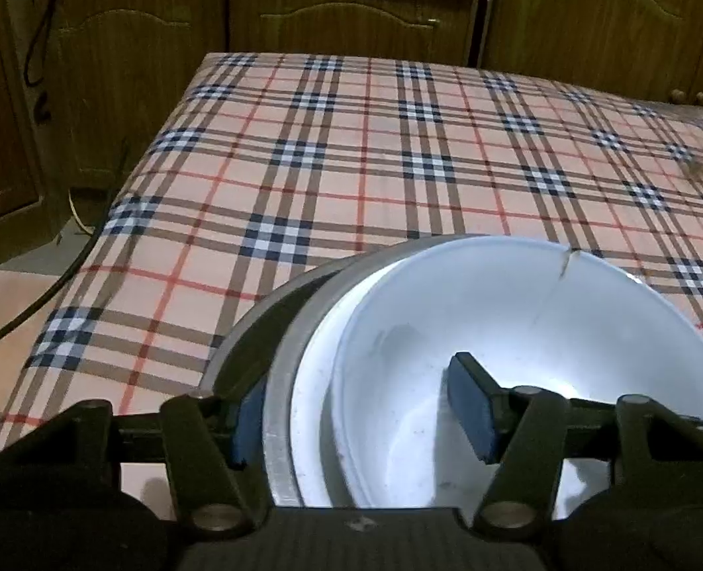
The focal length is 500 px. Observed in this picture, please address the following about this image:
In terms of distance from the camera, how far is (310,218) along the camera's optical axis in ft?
1.041

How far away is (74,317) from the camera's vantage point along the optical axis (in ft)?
0.748

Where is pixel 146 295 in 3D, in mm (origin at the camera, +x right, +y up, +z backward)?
(-109, -6, -247)

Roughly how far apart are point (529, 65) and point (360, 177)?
48.2cm

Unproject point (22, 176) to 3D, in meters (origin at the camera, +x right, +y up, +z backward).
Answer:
(-0.652, 0.203, -0.803)

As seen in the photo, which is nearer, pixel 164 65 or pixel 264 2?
pixel 264 2

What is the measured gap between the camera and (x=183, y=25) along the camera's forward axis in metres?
0.654

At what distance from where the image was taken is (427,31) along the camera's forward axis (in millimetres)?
657

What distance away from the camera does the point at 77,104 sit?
2.479ft

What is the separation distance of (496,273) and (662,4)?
2.368 feet

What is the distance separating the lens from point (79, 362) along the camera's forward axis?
0.209 m

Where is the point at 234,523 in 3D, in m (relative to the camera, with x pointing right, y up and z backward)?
(-0.016, -0.033, -0.061)

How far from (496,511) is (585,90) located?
2.033 ft

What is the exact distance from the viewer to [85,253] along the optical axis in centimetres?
28.3

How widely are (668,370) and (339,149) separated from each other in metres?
0.296

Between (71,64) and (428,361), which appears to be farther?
(71,64)

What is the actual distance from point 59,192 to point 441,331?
3.250ft

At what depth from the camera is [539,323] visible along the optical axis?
169mm

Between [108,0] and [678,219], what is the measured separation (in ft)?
2.705

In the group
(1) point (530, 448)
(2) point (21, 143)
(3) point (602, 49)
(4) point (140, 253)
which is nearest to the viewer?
(1) point (530, 448)

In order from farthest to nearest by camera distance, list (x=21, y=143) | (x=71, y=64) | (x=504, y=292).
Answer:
(x=21, y=143) → (x=71, y=64) → (x=504, y=292)

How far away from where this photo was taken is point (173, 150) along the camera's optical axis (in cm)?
35.2

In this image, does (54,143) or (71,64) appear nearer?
(71,64)
